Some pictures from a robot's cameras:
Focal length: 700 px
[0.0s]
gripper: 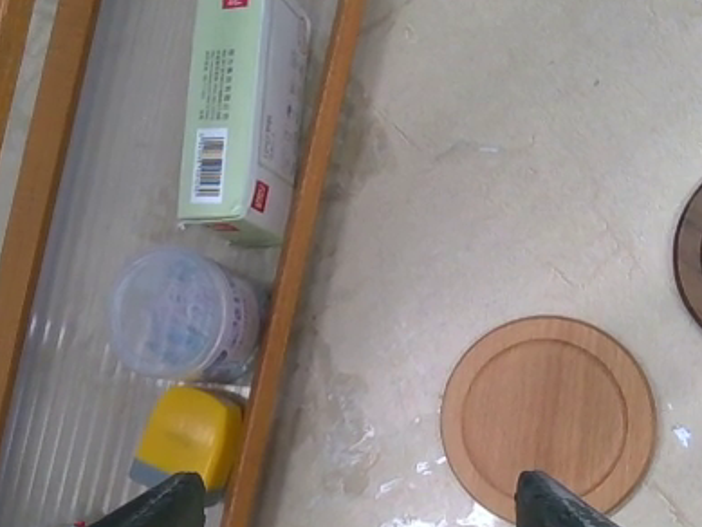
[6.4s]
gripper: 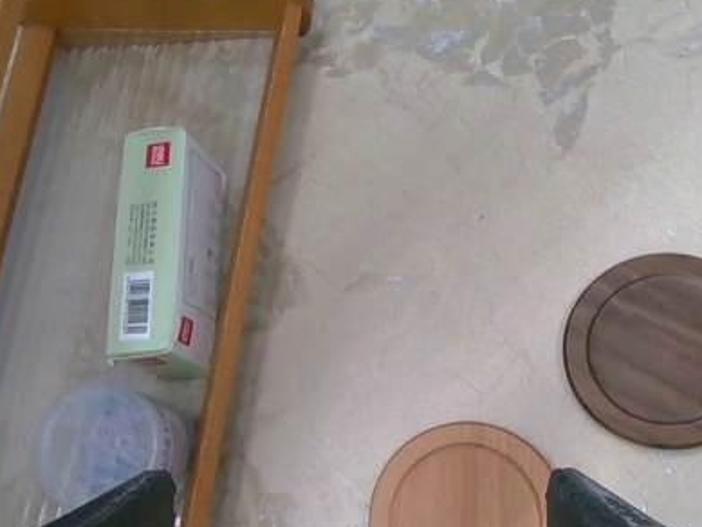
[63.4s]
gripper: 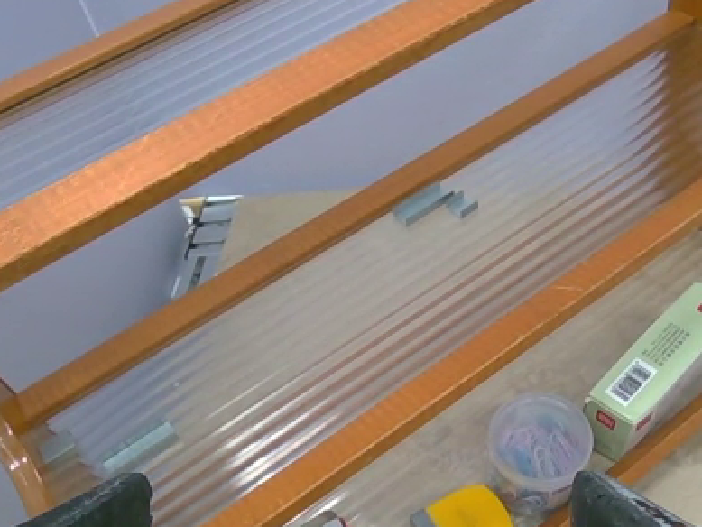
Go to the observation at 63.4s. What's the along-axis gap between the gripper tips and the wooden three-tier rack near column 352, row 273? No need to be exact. 20 centimeters along the approach axis.
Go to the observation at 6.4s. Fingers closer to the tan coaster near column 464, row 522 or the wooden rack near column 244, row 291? It's the tan coaster that's closer.
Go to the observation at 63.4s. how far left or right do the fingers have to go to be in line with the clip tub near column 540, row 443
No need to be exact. 9 centimeters right, more or less.
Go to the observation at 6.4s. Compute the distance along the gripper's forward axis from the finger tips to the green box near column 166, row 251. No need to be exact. 18 centimeters from the fingertips.
